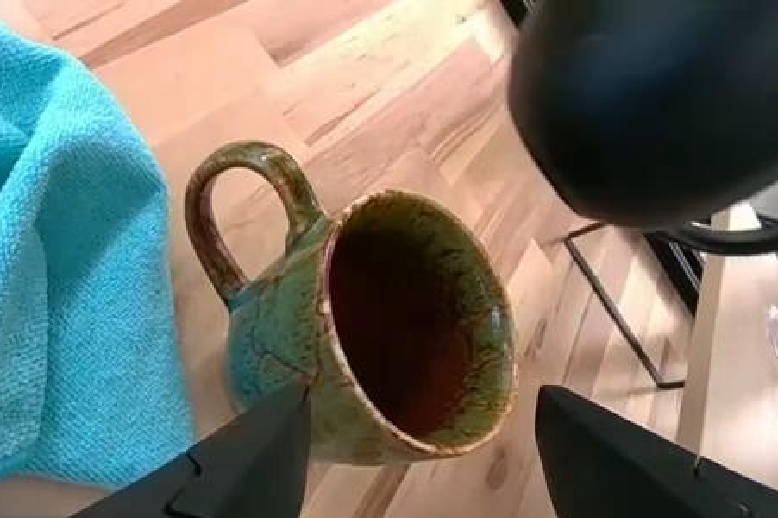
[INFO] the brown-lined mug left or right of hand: left
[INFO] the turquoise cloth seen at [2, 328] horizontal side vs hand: left
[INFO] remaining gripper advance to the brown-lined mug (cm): 16.0
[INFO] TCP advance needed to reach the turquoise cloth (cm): 7.4
